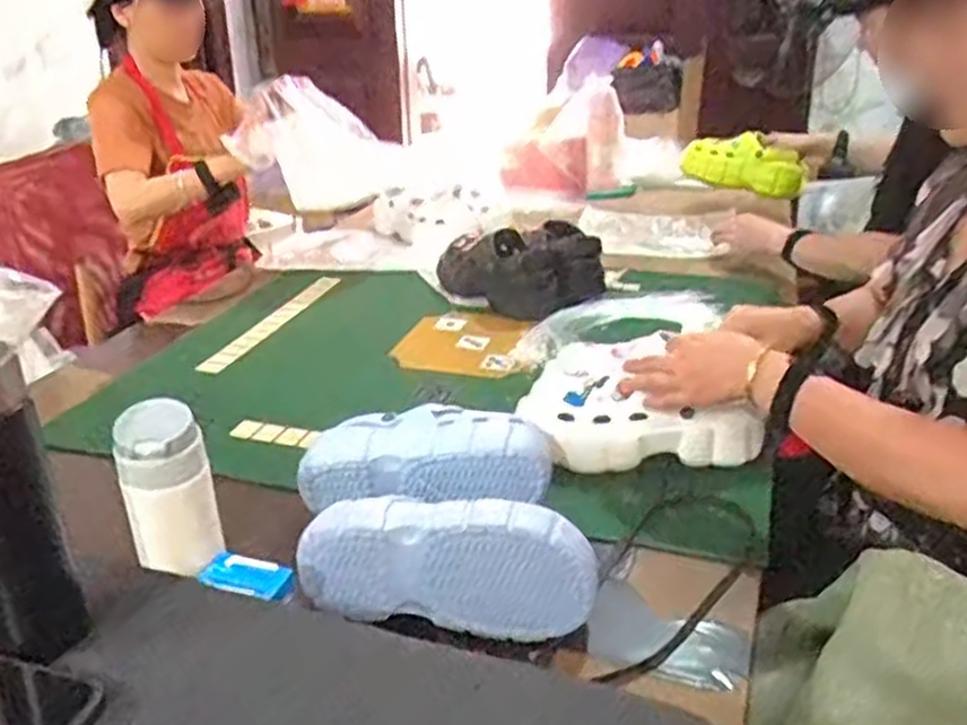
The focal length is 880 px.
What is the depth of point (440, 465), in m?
0.847
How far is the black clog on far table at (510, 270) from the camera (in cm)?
152.3
